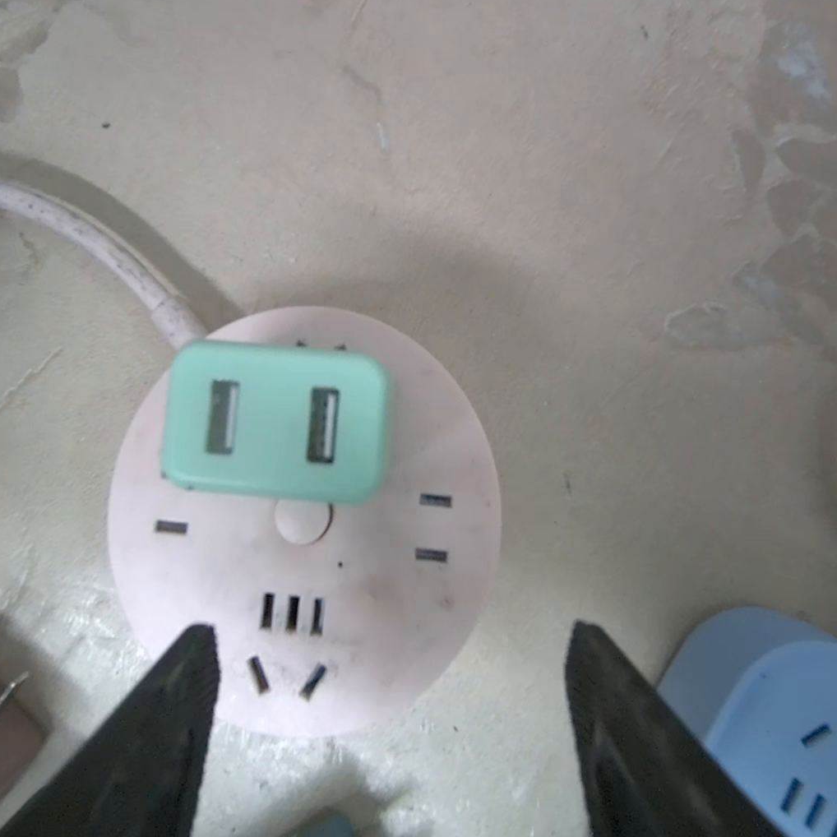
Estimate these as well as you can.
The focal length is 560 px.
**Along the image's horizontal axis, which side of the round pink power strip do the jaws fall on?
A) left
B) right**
B

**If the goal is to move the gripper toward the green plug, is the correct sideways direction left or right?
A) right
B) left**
B

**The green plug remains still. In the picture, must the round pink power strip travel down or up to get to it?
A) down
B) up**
B

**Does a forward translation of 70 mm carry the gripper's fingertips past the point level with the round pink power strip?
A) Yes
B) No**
A

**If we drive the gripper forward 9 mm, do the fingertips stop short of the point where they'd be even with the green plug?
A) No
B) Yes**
B

